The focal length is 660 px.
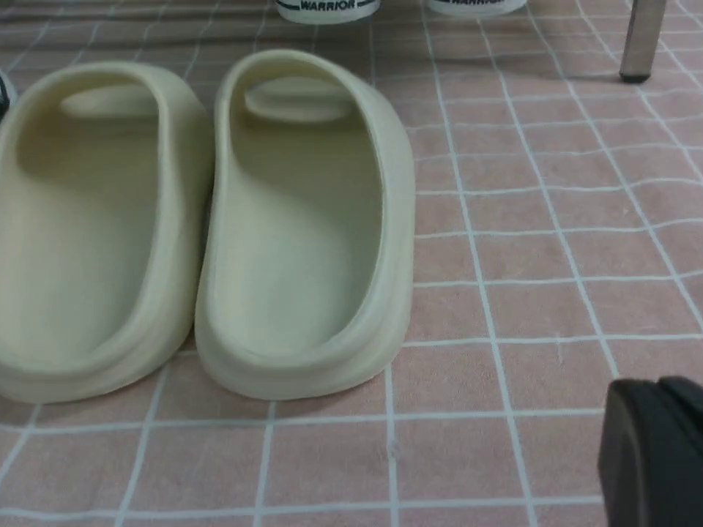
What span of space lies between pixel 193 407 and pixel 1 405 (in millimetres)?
83

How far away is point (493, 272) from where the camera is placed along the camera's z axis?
339 mm

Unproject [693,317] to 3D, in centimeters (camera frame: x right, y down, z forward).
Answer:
(16.2, 2.6, 30.8)

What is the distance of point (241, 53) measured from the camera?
0.565m

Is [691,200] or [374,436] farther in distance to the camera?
[691,200]

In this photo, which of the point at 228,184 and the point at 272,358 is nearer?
the point at 272,358

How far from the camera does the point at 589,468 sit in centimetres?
25.0

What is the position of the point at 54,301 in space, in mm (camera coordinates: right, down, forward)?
(-137, 18, 316)

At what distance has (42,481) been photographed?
263 millimetres

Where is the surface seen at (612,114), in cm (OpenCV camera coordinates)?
(18.3, -10.5, 46.0)

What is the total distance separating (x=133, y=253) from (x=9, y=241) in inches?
2.23

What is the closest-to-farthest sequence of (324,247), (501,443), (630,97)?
(501,443), (324,247), (630,97)

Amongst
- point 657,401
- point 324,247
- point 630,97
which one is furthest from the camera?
point 630,97

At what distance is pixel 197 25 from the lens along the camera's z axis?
0.613m

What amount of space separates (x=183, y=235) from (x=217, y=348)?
0.214ft

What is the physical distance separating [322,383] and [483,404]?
68 millimetres

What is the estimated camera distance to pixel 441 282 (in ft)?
1.101

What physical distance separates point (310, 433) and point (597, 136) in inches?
11.44

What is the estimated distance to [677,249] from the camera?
34.6cm

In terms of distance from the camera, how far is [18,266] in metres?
0.327

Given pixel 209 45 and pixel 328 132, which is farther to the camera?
pixel 209 45

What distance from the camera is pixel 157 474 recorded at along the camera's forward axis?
0.262 metres

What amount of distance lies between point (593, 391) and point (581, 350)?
0.93 inches
